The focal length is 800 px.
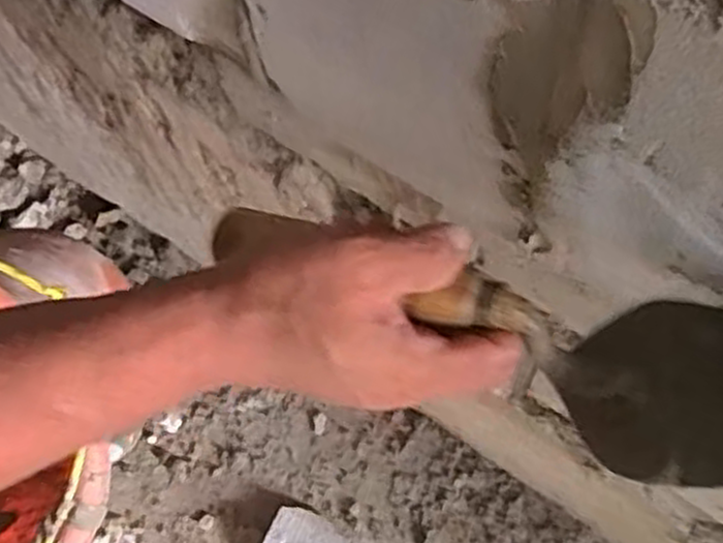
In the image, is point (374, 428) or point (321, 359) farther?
point (374, 428)

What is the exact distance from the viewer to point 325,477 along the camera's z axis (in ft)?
2.908

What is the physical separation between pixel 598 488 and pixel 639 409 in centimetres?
42.8

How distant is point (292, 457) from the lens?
90.0cm

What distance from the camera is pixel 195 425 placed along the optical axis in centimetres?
91.9

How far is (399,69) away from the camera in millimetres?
378

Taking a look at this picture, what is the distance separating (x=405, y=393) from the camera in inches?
12.13

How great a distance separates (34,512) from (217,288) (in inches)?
18.48

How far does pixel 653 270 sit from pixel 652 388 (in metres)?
0.067

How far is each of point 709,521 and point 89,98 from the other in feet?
2.122

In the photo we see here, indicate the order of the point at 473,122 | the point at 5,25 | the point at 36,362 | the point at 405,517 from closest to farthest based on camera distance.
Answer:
the point at 36,362
the point at 473,122
the point at 5,25
the point at 405,517

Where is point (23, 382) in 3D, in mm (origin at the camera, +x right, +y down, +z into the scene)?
(-120, 39, 289)

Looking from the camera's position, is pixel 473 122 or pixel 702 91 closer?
pixel 702 91

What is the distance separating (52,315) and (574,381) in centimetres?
21.1

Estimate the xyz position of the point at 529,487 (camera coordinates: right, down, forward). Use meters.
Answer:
(0.183, 0.235, 0.848)

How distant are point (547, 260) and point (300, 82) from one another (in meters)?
0.171

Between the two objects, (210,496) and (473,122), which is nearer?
(473,122)

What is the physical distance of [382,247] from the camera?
0.968ft

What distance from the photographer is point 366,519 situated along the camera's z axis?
2.828 ft

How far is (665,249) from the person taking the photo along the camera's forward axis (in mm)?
348

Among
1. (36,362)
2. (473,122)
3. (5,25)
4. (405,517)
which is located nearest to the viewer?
(36,362)

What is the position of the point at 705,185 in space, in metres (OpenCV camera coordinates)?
(0.133, -0.033, 0.301)

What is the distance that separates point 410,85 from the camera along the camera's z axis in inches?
15.09
